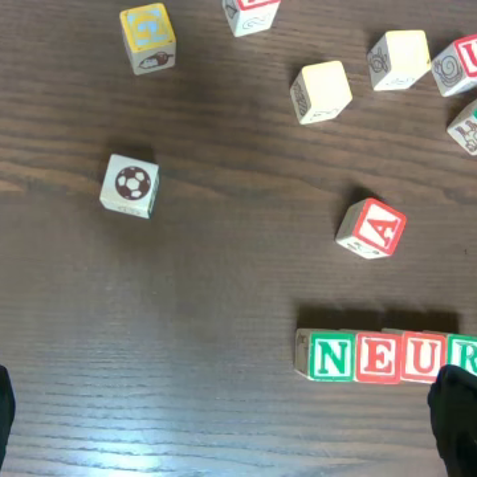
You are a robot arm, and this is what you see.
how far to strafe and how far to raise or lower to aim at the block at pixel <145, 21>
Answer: Left by 4.7 cm and up by 7.6 cm
